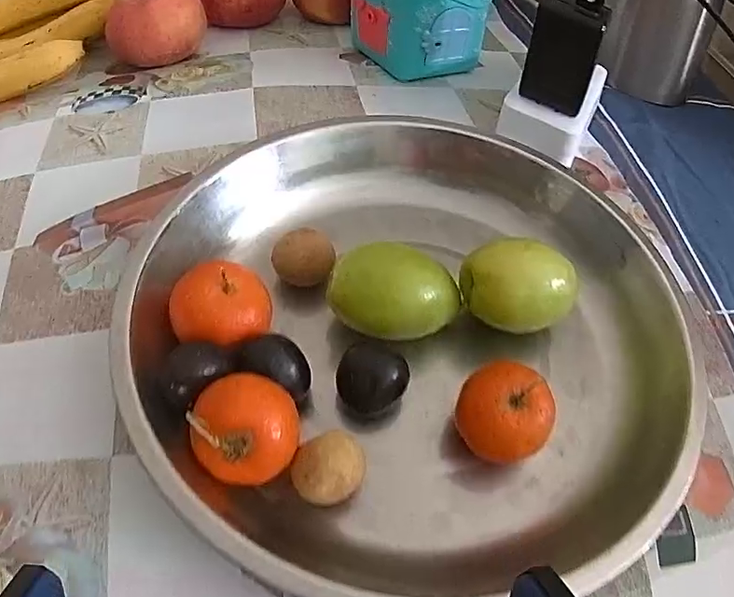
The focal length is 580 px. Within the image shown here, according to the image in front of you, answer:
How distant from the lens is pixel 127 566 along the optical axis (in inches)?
6.66

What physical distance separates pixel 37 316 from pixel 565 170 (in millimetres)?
263

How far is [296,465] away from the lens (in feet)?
0.598

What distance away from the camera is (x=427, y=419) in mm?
217

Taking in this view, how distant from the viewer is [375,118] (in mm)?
281

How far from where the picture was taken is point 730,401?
0.767 ft

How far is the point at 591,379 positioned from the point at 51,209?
0.282 meters

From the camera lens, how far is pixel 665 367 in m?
0.216

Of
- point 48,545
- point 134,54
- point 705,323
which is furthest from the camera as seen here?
point 134,54

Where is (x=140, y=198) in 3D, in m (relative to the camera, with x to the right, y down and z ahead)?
(-0.117, -0.057, 0.283)

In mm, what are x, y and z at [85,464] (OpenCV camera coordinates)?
(-107, 61, 192)

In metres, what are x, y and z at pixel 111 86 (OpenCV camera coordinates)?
(-0.171, -0.158, 0.357)

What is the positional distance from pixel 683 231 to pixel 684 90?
18.6 cm

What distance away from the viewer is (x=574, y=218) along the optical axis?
26.8cm

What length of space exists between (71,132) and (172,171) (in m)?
0.089

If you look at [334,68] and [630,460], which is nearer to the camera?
[630,460]

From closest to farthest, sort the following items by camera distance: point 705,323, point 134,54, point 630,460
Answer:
point 630,460 < point 705,323 < point 134,54

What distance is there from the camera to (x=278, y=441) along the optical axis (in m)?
0.174

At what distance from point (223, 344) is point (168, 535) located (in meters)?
0.072

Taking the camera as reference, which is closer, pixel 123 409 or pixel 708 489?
pixel 123 409

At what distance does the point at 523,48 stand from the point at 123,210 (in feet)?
1.106

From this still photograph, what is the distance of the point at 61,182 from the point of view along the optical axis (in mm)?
290
